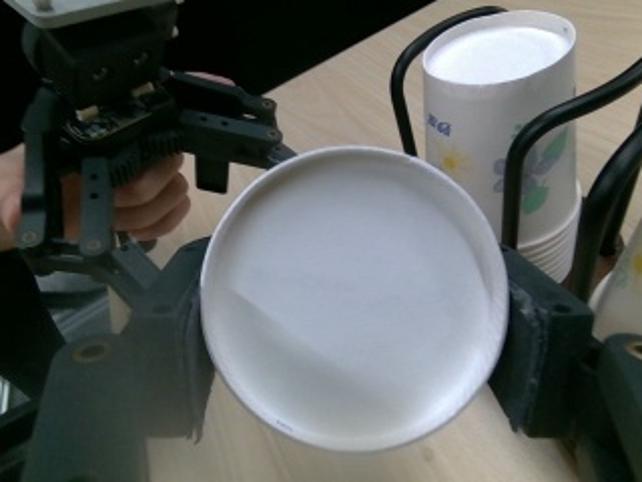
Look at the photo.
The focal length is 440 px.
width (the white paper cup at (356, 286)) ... 5.3 cm
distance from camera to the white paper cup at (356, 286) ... 7.7 cm
